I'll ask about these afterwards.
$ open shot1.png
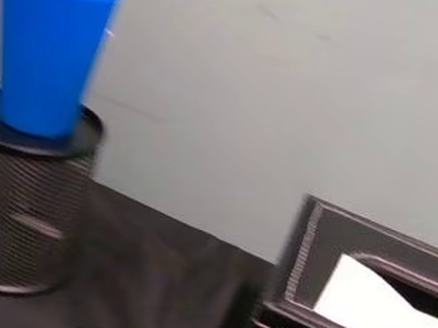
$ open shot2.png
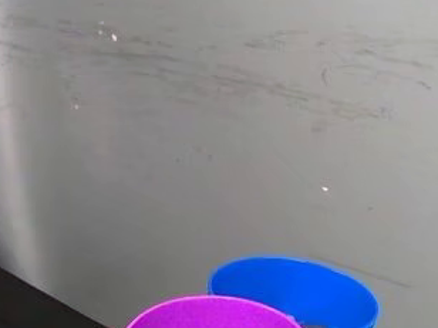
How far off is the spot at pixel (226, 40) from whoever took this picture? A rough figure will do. 66 cm
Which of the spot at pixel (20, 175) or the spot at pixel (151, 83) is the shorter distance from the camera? the spot at pixel (151, 83)
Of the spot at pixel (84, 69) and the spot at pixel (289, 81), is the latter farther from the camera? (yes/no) no
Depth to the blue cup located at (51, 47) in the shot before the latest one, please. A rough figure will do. 27 cm
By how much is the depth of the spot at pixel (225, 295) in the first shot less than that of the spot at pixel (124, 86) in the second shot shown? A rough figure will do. 38 cm
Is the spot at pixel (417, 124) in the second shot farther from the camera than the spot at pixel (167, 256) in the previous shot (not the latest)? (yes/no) yes
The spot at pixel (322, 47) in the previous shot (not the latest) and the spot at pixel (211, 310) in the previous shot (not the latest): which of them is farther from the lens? the spot at pixel (322, 47) in the previous shot (not the latest)
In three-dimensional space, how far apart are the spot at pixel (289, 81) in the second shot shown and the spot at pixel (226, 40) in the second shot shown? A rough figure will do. 9 cm
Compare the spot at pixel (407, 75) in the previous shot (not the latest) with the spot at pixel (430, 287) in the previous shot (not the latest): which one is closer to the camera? the spot at pixel (430, 287) in the previous shot (not the latest)
